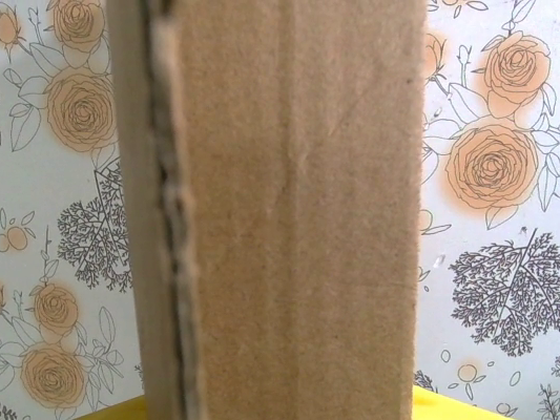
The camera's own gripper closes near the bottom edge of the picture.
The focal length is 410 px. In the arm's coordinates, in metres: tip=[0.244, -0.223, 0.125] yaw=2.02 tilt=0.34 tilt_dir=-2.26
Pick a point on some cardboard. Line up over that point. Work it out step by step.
Cardboard: at (298, 121)
Going straight down, the gripper lands at: (285, 402)
Offset right in the image ~ 0.008 m
Offset up in the image ~ 0.057 m
Image right, in the arm's axes = (cos(yaw), sin(yaw)) = (cos(2.02), sin(2.02)) = (-0.434, 0.901)
Image up, in the arm's axes = (-sin(yaw), cos(yaw)) = (-0.901, -0.434)
Move = offset right * image right + offset up * image up = 0.008 * (-0.434, 0.901) + 0.057 * (-0.901, -0.434) = (-0.055, -0.018) m
Goal = tip + move = (0.244, -0.223) + (-0.055, -0.018) = (0.189, -0.241) m
Distance to move = sqrt((-0.055)**2 + (-0.018)**2) = 0.058 m
Lined up to begin with (within 0.02 m)? 0.058 >= 0.02, so no
